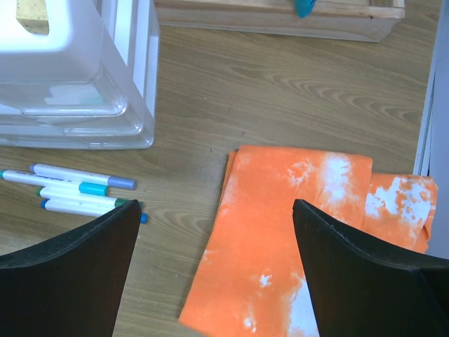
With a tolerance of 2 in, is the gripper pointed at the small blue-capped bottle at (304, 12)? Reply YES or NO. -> NO
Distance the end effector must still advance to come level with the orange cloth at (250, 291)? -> 0.7 in
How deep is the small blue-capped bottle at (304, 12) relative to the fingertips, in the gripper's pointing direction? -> 10.7 in
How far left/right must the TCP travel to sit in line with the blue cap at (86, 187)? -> 6.3 in left
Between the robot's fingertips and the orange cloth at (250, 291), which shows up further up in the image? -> the robot's fingertips
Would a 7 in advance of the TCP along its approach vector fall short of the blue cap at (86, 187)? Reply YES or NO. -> NO
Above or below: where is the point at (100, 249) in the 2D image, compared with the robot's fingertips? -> below
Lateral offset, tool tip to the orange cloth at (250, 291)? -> 1.3 in right
